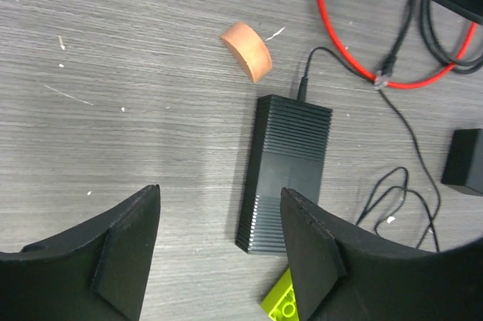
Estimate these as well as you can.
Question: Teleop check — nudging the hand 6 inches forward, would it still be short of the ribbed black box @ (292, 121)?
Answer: no

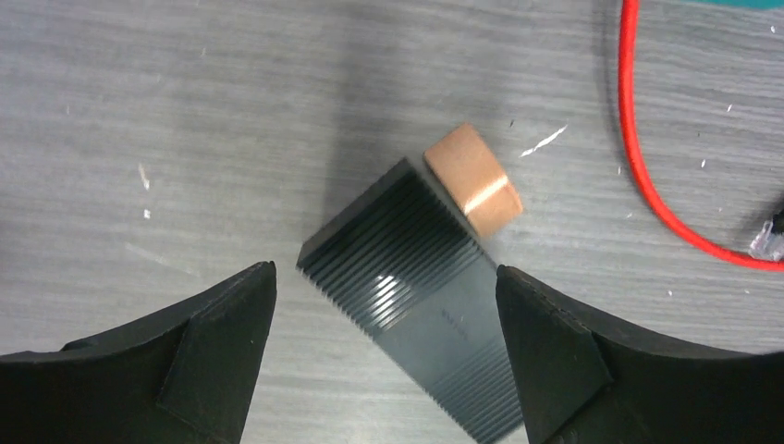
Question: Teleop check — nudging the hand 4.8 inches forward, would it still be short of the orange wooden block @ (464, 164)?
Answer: no

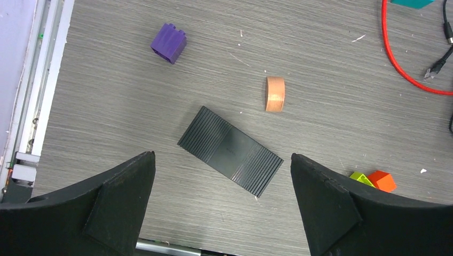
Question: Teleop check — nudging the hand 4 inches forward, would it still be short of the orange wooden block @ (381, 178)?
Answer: no

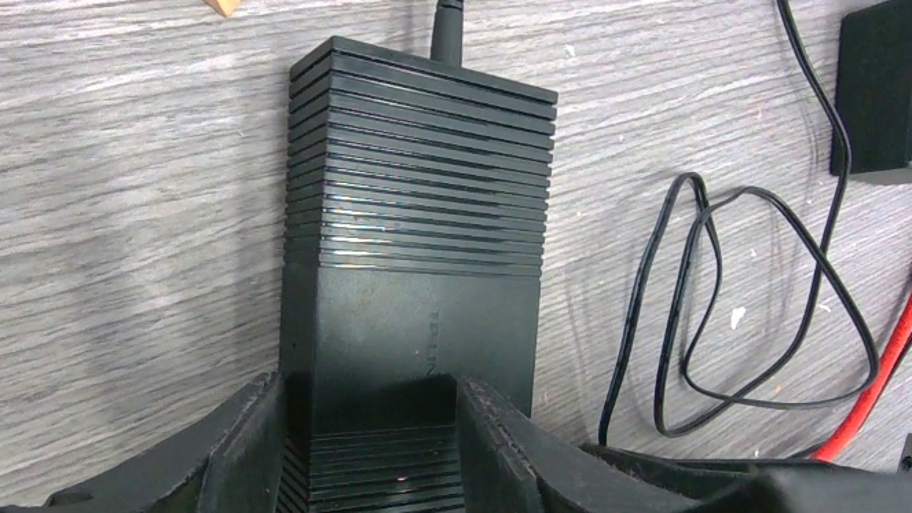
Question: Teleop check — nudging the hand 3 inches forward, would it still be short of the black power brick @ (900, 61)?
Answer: yes

